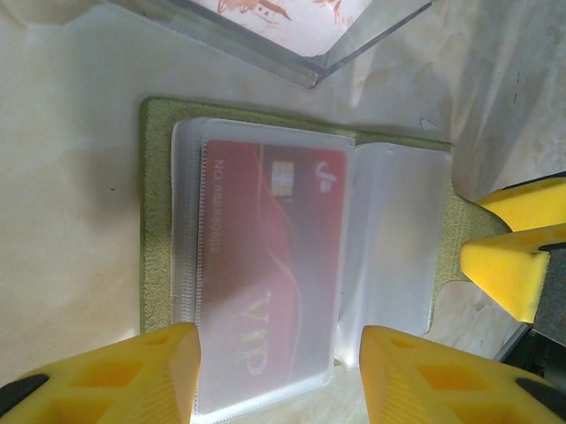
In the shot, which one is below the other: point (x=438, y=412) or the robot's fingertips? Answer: In the shot, point (x=438, y=412) is below the robot's fingertips.
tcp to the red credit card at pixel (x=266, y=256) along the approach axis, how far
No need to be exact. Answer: The along-axis distance from the fingertips to the red credit card at pixel (x=266, y=256) works out to 1 inch.
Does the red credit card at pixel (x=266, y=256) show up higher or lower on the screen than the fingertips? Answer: In the photo, the red credit card at pixel (x=266, y=256) appears higher than the fingertips.
